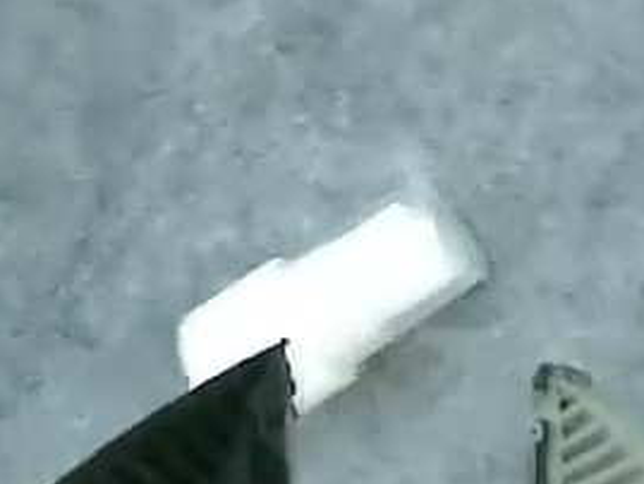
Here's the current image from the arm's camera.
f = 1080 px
Q1. Determine the distance from pixel column 360, row 327 to pixel column 630, row 322. In m, please. Format: JSON
A1. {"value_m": 0.042}

Q2. What distance is pixel column 575, row 212 from the camera at (m)? Format: JSON
A2. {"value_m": 0.161}

Q3. How far is pixel column 92, row 173 to pixel column 575, row 212 (m)? Format: JSON
A3. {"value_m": 0.075}

Q4. I'd like the distance from the camera to pixel column 360, row 327. In m, please. Format: JSON
A4. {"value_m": 0.173}

Q5. I want to know how far pixel column 355, row 168 is from pixel column 116, row 247. In m, please. Format: JSON
A5. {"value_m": 0.042}

Q6. What's the range from the camera to pixel column 630, row 322 (m)? Format: JSON
A6. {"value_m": 0.167}

Q7. Pixel column 489, row 109 is how far from the camera (m)? Format: JSON
A7. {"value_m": 0.157}

Q8. So how far away from us is pixel column 116, row 247 in this picture (m)? Format: JSON
A8. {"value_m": 0.176}

